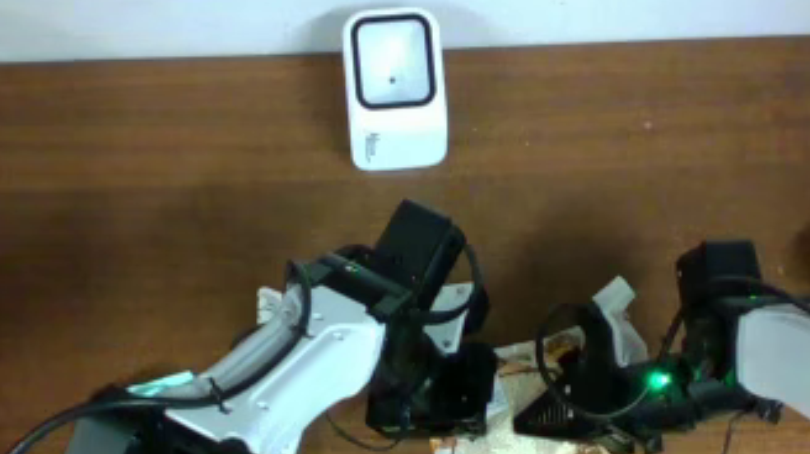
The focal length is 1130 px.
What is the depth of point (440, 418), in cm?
84.4
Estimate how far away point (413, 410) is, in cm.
84.0
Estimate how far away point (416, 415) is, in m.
0.848
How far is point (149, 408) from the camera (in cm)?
53.4
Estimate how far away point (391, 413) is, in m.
0.870
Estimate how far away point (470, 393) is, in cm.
83.8
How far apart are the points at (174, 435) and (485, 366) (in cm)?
34.5
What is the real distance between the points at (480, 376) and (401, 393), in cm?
6.5
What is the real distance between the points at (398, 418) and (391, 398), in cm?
4.5
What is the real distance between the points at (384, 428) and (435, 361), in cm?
8.1
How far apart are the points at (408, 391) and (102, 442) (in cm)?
32.3
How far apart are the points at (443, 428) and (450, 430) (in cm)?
0.7
